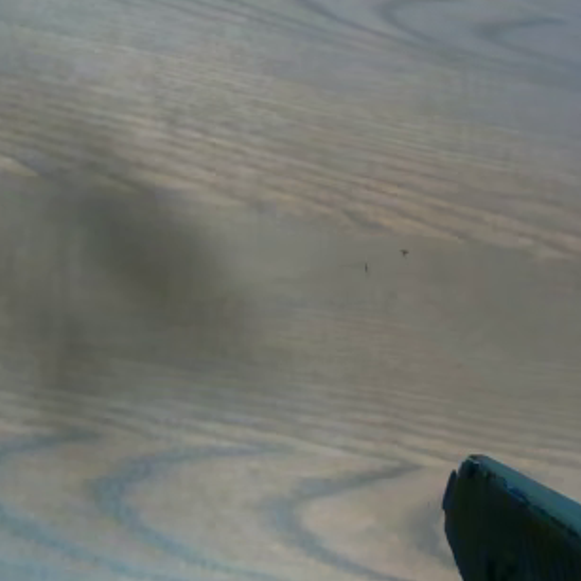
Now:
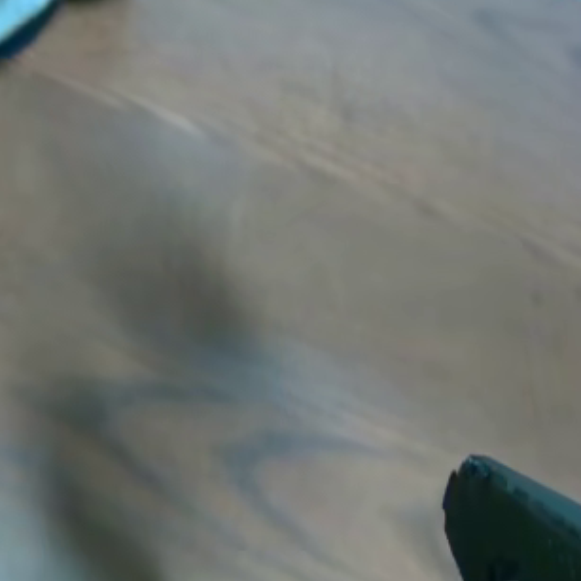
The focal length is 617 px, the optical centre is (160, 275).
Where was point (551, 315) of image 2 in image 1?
[380, 280]
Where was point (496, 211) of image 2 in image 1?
[322, 188]
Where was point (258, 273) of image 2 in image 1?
[103, 304]
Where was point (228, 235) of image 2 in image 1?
[69, 272]
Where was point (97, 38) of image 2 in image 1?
out of view
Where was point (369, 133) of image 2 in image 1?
[194, 135]
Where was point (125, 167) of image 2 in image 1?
out of view
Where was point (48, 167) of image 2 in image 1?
out of view
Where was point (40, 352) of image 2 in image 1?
out of view
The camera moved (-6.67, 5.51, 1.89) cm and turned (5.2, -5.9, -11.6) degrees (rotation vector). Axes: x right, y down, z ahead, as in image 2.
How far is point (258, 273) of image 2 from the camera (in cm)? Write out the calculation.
Same point in image 1: (103, 304)
Lens distortion: small
Corrected for the turn = (103, 304) rotated by (-5.2, 5.9, 11.6) degrees = (156, 354)
Disparity in x = 156 - 258 = -102 px
Pixels from centre = 156 - 160 = -4 px
Depth = (focal length * move right - pixels from centre * move ahead) / disparity = (617 * (-6.67) - (-4) * 1.89) / (-102) = (-4115.39 - (-7.56)) / (-102) = -4107.83 / (-102) = 40.3 cm
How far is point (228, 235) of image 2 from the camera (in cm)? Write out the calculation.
Same point in image 1: (69, 272)
Lens distortion: small
Corrected for the turn = (69, 272) rotated by (-5.2, 5.9, 11.6) degrees = (129, 316)
Disparity in x = 129 - 228 = -99 px
Pixels from centre = 129 - 160 = -31 px
Depth = (focal length * move right - pixels from centre * move ahead) / disparity = (617 * (-6.67) - (-31) * 1.89) / (-99) = (-4115.39 - (-58.59)) / (-99) = -4056.8 / (-99) = 41.0 cm
